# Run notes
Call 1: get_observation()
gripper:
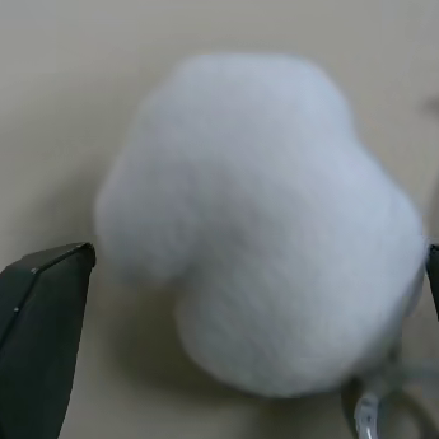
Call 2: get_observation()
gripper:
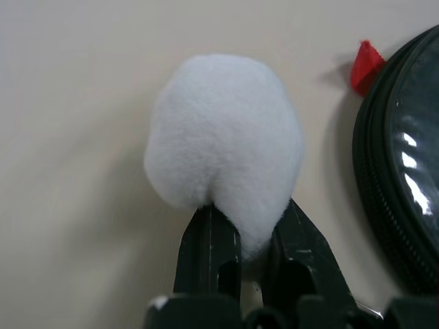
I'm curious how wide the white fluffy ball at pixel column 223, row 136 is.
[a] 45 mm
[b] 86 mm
[a] 45 mm

